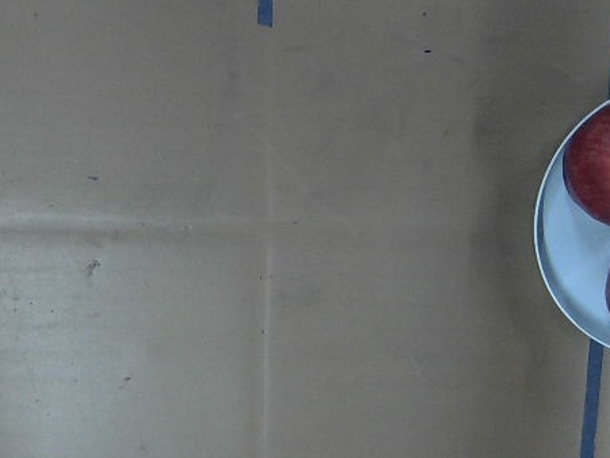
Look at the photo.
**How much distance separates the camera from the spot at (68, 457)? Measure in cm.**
42.8 centimetres.

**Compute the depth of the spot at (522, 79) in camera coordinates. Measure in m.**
0.430 metres.

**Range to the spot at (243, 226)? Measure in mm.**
425 millimetres.

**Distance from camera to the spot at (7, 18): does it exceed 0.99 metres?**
No.

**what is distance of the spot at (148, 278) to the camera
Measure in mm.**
423 millimetres.

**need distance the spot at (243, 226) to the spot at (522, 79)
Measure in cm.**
20.8 centimetres.

